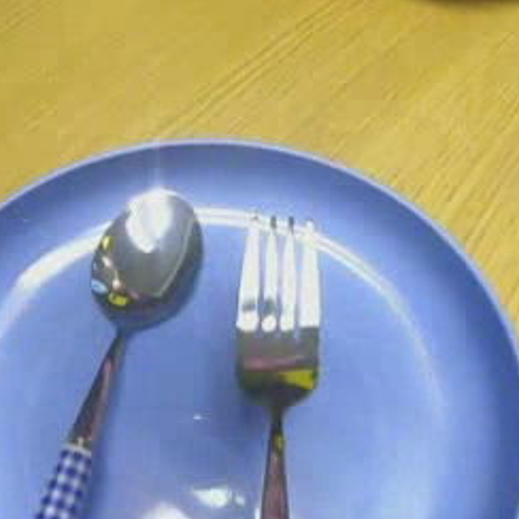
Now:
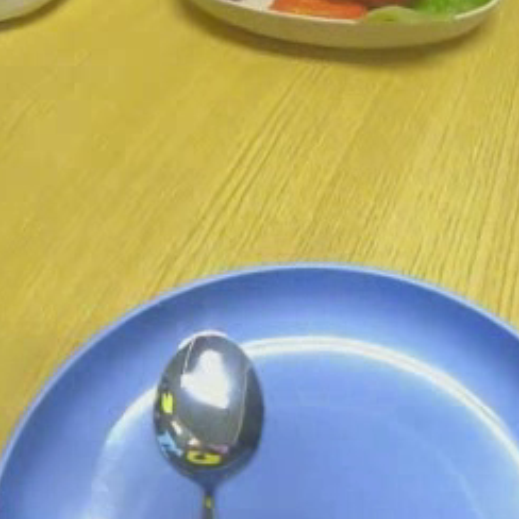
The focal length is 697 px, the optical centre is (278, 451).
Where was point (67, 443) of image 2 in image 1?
[5, 260]
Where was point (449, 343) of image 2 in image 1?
[400, 254]
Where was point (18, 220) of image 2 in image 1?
[39, 71]
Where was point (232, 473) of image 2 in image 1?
[151, 324]
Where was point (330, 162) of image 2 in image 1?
[352, 73]
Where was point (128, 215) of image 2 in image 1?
[141, 84]
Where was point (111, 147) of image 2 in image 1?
[149, 23]
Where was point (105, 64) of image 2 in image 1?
out of view
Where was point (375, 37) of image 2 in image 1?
out of view
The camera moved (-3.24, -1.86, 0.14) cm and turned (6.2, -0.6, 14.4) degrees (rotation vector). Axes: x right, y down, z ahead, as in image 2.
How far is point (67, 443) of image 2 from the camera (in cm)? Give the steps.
Same point in image 1: (5, 260)
Lens distortion: too large to triangulate
Depth by eye ≈ 21.1 cm
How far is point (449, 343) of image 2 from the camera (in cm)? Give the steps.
Same point in image 1: (400, 254)
Lens distortion: too large to triangulate
Depth by eye ≈ 23.0 cm
